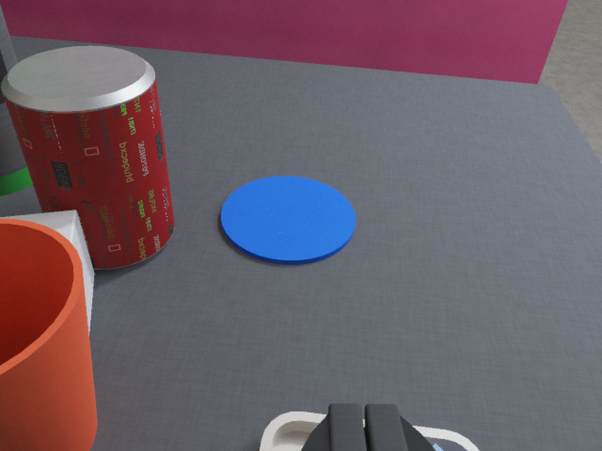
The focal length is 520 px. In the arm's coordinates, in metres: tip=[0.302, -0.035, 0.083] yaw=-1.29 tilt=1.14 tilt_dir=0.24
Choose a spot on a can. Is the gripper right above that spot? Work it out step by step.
Can: at (96, 147)
Spot straight below the gripper: below the image
Gap right in the image ≈ -0.117 m
Gap up in the image ≈ 0.154 m
Image right, in the arm's axes = (cos(yaw), sin(yaw)) = (cos(-1.29), sin(-1.29)) = (0.277, -0.961)
Image up, in the arm's axes = (-sin(yaw), cos(yaw)) = (0.961, 0.277)
Move = gap right · image right + gap up · image up = -0.117 · (0.277, -0.961) + 0.154 · (0.961, 0.277) = (0.116, 0.155) m
New position = tip + move = (0.302, -0.035) + (0.116, 0.155) = (0.418, 0.120) m
Distance to move = √(0.116² + 0.155²) = 0.194 m
Lined up (within 0.02 m)? 0.194 ≥ 0.02, so no
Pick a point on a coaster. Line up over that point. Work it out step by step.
Coaster: at (288, 220)
Spot straight below the gripper: below the image
Gap right in the image ≈ -0.022 m
Gap up in the image ≈ 0.207 m
Image right, in the arm's axes = (cos(yaw), sin(yaw)) = (cos(-1.29), sin(-1.29)) = (0.277, -0.961)
Image up, in the arm's axes = (-sin(yaw), cos(yaw)) = (0.961, 0.277)
Move = gap right · image right + gap up · image up = -0.022 · (0.277, -0.961) + 0.207 · (0.961, 0.277) = (0.193, 0.078) m
New position = tip + move = (0.302, -0.035) + (0.193, 0.078) = (0.495, 0.043) m
Distance to move = √(0.193² + 0.078²) = 0.208 m
Lined up before moving (within 0.02 m)? 0.208 ≥ 0.02, so no
